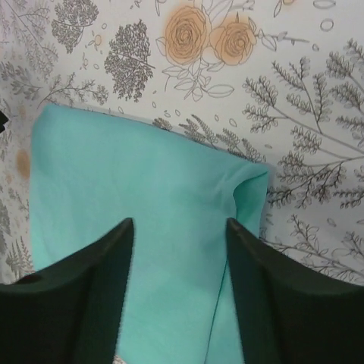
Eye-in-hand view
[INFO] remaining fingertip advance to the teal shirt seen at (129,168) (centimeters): 8.2
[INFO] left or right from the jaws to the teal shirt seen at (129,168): left
